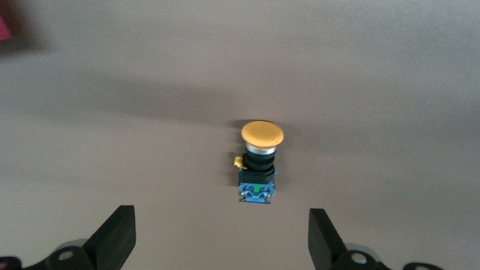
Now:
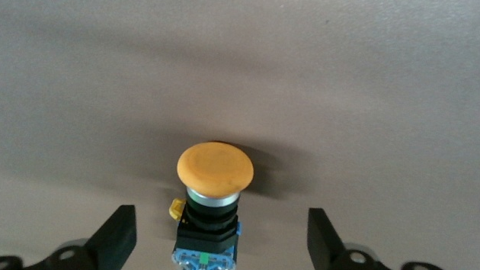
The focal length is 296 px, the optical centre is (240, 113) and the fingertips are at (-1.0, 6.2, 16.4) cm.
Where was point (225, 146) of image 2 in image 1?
[268, 122]
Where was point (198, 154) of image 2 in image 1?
[253, 126]
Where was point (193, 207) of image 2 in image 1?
[250, 155]
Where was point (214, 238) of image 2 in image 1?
[263, 174]
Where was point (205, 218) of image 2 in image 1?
[257, 162]
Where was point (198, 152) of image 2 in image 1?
[253, 125]
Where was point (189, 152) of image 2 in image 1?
[248, 125]
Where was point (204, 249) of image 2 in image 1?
[257, 181]
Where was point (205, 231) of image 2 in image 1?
[257, 170]
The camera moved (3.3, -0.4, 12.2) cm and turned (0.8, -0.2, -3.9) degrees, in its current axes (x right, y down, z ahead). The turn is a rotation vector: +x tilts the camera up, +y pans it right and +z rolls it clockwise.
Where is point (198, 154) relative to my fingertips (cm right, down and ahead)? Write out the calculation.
Same point in image 1: (253, 126)
Lens distortion: small
Corrected for the turn = (253, 126) rotated by (-0.8, 0.2, 3.9) degrees = (253, 131)
Parallax in x = 253 - 198 = 55 px
Pixels from centre = 253 - 240 = 13 px
Depth = (focal length × move right - pixels from centre × move ahead) / parallax = (296 × 3.3 - 13 × 12.2) / 55 = (976.8 - 158.6) / 55 = 818.2 / 55 = 14.9 cm
Right of the camera = (x - centre x) × depth / focal length = (198 - 240) × 14.9 / 296 = -2.1 cm
Down from the camera = (y - centre y) × depth / focal length = (154 - 113) × 14.9 / 296 = 2.1 cm
From the fingertips = (right, down, depth) - fingertips = (-2.1, 2.1, 14.9) - (-1.0, 6.2, 16.4) = (-1.1, -4.1, -1.5) cm
Would the fingertips close on that exact spot? no
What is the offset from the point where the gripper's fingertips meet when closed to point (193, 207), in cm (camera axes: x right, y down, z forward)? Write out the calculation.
Same point in image 1: (250, 155)
Lens distortion: small
Corrected for the turn = (250, 155) rotated by (-0.8, 0.2, 3.9) degrees = (248, 160)
Parallax in x = 248 - 193 = 55 px
Pixels from centre = 248 - 240 = 8 px
Depth = (focal length × move right - pixels from centre × move ahead) / parallax = (296 × 3.3 - 8 × 12.2) / 55 = (976.8 - 97.6) / 55 = 879.2 / 55 = 16.0 cm
Right of the camera = (x - centre x) × depth / focal length = (193 - 240) × 16.0 / 296 = -2.5 cm
Down from the camera = (y - centre y) × depth / focal length = (207 - 113) × 16.0 / 296 = 5.1 cm
From the fingertips = (right, down, depth) - fingertips = (-2.5, 5.1, 16.0) - (-1.0, 6.2, 16.4) = (-1.5, -1.1, -0.4) cm
Would the fingertips close on that exact spot? maybe
